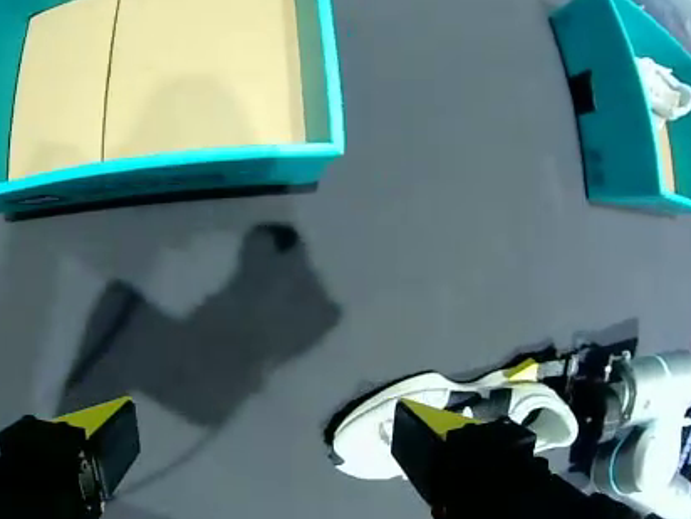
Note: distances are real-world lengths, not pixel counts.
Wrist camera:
| point (121,14) → point (410,173) length | 38.5 cm |
| point (321,388) distance from point (280,492) | 16.0 cm |
| point (321,388) camera depth | 37.0 cm |
| point (410,173) distance from lens | 36.8 cm |
| est. distance point (344,230) to point (332,177) | 5.5 cm |
| point (332,177) depth | 35.2 cm |
| point (344,230) depth | 35.9 cm |
| farther one between point (512,34) and point (121,14) | point (512,34) |
